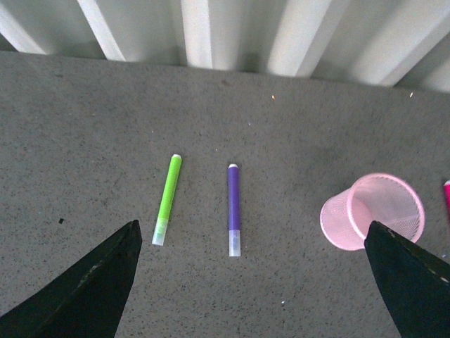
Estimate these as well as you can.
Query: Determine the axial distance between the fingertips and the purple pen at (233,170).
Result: 28.1 centimetres
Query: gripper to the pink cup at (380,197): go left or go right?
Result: right
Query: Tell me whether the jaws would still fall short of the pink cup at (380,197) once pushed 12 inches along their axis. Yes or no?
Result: no
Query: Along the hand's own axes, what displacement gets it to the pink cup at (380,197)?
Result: right: 19.4 centimetres; down: 13.9 centimetres; forward: 22.0 centimetres
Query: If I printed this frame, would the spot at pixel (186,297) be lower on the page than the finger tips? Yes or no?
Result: yes
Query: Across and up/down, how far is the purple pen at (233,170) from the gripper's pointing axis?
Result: right: 0.5 centimetres; down: 13.4 centimetres
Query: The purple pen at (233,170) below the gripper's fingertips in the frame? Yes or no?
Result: no
